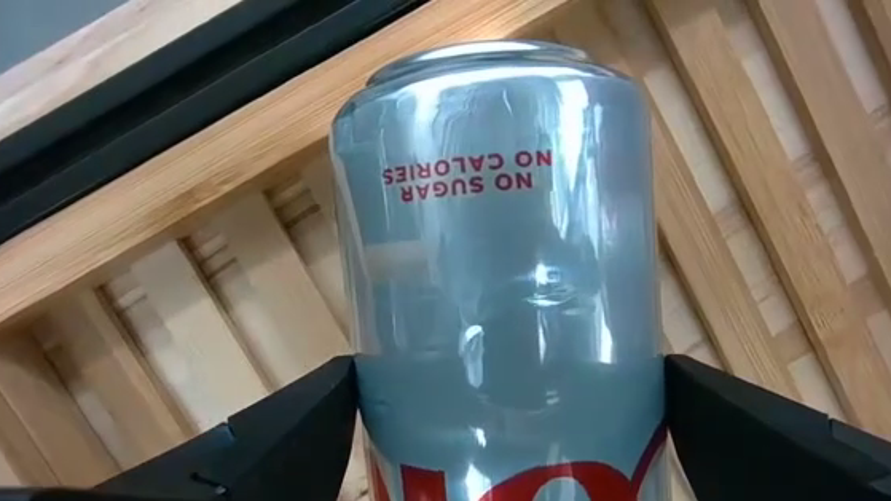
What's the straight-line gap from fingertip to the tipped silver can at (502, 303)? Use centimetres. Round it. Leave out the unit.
3
